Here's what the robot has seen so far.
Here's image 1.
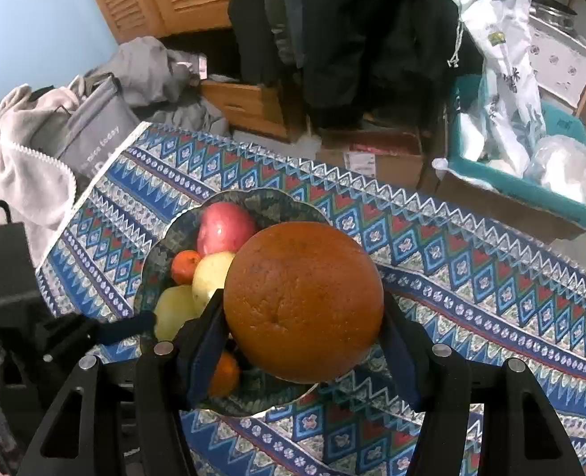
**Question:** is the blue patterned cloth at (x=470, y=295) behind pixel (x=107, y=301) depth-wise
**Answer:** No.

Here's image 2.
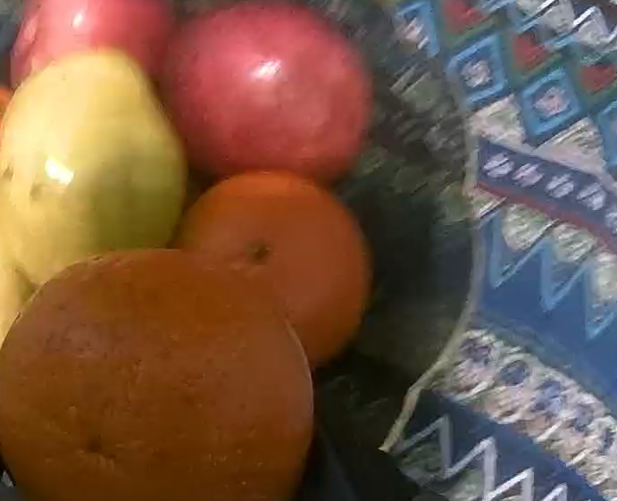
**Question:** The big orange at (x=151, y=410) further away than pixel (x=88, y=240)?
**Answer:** No.

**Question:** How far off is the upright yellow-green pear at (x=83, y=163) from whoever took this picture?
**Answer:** 13.4 centimetres.

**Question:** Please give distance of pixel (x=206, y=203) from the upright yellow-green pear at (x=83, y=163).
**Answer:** 4.1 centimetres.

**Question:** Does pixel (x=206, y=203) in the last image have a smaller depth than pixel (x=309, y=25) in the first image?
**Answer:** Yes.

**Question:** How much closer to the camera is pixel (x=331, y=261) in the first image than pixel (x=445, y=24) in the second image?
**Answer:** 14.6 centimetres.

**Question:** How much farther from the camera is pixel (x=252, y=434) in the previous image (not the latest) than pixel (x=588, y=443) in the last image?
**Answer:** 4.9 centimetres.

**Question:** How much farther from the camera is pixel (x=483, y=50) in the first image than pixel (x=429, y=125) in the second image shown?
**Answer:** 7.5 centimetres.

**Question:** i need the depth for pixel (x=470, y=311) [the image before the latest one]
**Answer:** 23.7 centimetres.

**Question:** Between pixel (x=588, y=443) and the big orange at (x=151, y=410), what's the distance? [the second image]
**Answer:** 16.9 centimetres.

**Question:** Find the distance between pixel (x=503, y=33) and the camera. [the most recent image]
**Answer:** 23.3 centimetres.

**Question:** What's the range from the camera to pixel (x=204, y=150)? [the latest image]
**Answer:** 17.3 centimetres.

